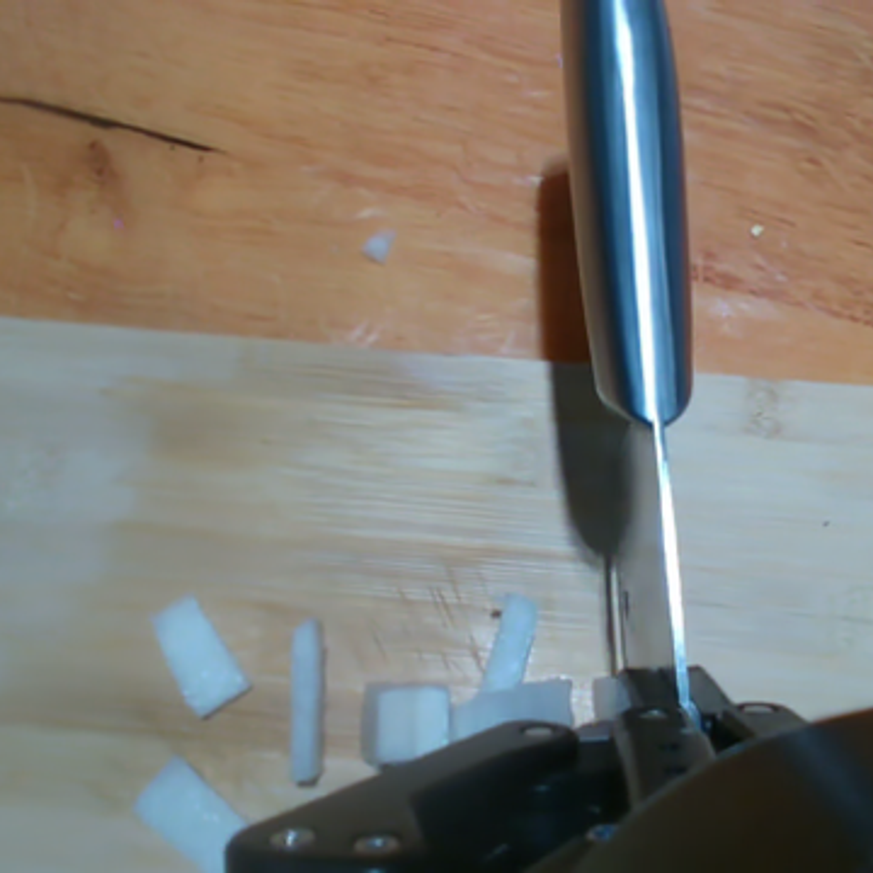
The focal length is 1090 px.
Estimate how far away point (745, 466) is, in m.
0.293
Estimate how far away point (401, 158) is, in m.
0.338
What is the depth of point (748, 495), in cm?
29.1
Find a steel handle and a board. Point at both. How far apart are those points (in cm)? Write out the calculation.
Steel handle: pixel (622, 81), depth ~ 19.7 cm
Board: pixel (352, 486), depth ~ 29.7 cm
Offset across the image ~ 9.7 cm
Depth offset = 29.7 - 19.7 = 10.0 cm
Total distance = sqrt(offset across the image**2 + depth offset**2) = sqrt(9.7**2 + 10.0**2) = 13.9 cm
